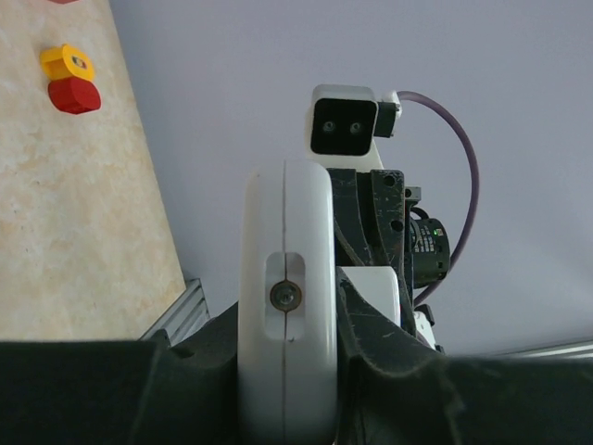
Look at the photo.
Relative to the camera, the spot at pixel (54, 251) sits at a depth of 46 centimeters.
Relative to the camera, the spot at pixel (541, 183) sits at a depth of 78 centimeters.
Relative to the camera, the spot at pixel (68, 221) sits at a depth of 49 centimeters.
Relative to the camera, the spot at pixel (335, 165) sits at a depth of 28 centimeters.
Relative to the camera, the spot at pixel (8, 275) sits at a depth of 39 centimeters.
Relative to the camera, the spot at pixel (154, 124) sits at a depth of 80 centimeters.
